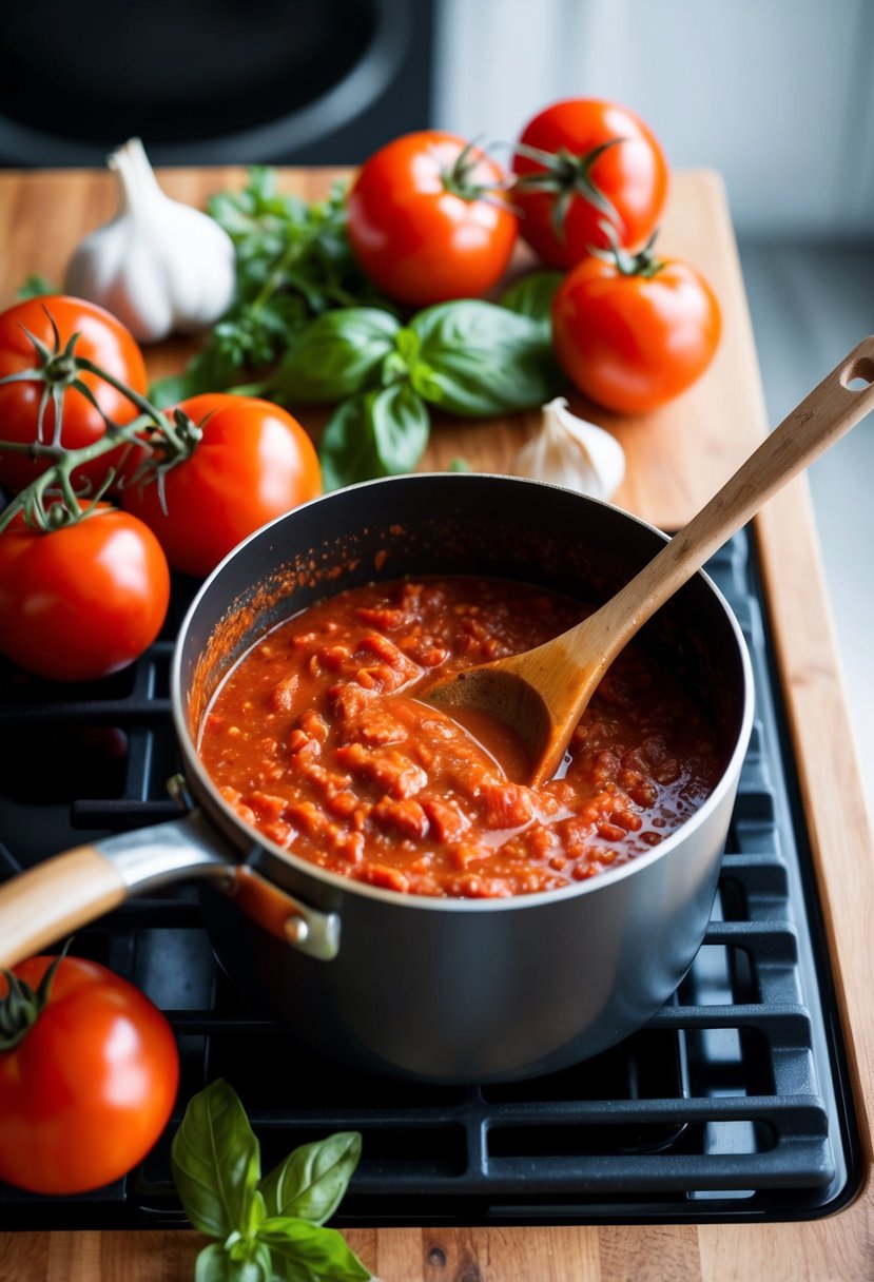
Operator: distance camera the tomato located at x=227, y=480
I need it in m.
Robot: 0.793 m.
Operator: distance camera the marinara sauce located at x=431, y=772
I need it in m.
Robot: 0.706 m.
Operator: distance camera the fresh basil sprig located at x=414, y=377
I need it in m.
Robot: 0.868 m.
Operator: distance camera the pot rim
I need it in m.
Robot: 0.610 m.
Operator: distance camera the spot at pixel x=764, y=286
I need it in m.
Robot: 1.098 m.
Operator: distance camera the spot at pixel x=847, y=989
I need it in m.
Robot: 0.715 m.
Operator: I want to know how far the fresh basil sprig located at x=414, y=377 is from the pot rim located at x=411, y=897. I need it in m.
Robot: 0.311 m.
